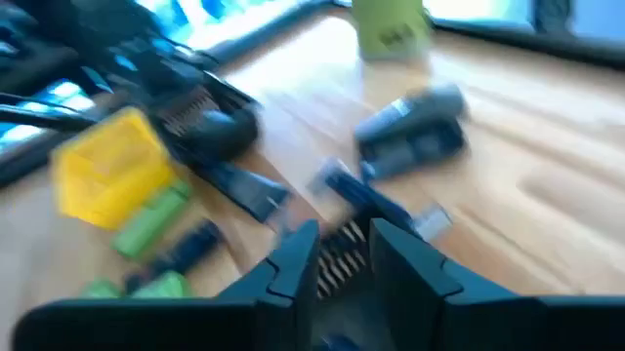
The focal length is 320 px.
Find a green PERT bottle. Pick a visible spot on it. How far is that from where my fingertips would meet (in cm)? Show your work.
Where the fingertips would meet: at (349, 229), depth ≈ 10.9 cm
Green PERT bottle: at (392, 20), depth ≈ 39.9 cm
Ahead = object depth - fingertip depth = 39.9 - 10.9 = 29.0 cm
Right of the fingertips ≈ 8.2 cm
Down from the fingertips ≈ -21.5 cm
Distance = sqrt(ahead^2 + right^2 + down^2) = sqrt(29.0^2 + 8.2^2 + (-21.5)^2) = 37.0 cm
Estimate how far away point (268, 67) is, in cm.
53.3
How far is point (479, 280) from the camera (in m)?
0.064
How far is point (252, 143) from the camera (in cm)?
38.5
